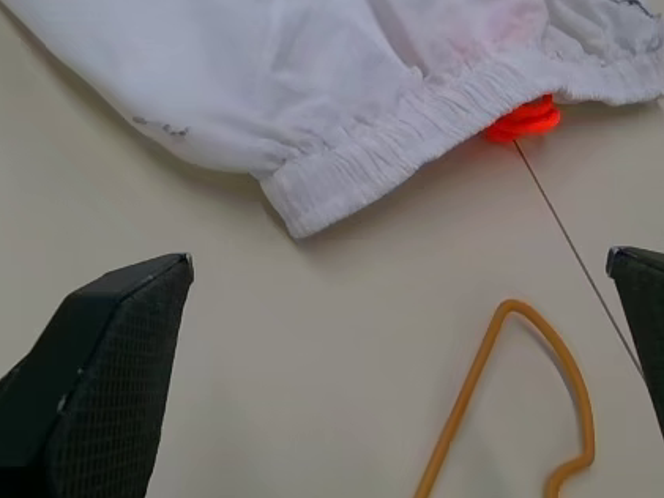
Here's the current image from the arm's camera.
Question: What's the camera's distance to the surface at (567, 62)?
Answer: It's 28.6 cm away.

Question: The surface at (96, 182) further away than the surface at (361, 60)? (yes/no)
Answer: no

Question: please estimate depth for the gathered waistband at (412, 120)
Answer: About 22.8 cm from the camera.

Question: the surface at (390, 454) or the surface at (524, 325) nearer to camera
Answer: The surface at (390, 454), it seems.

